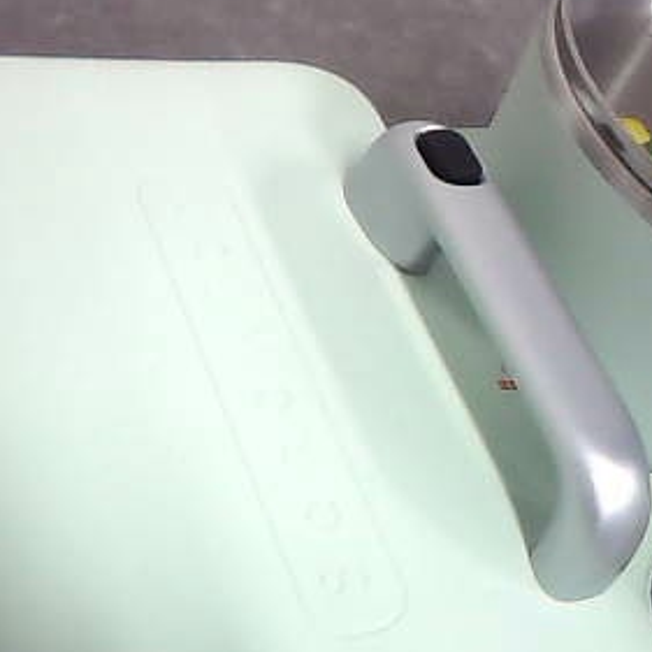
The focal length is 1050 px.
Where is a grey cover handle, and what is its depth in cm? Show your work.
Location: (423, 198)
Endpoints: (396, 126), (620, 569)
Span in pixels = √((620 - 396)² + (569 - 126)²) = 496 px
True span ≈ 13.6 cm
Depth = focal length · true span / span in pixels = 1050 · 13.6 / 496 = 28.8 cm
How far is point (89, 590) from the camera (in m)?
0.23
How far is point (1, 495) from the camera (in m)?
0.23
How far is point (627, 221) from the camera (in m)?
0.29
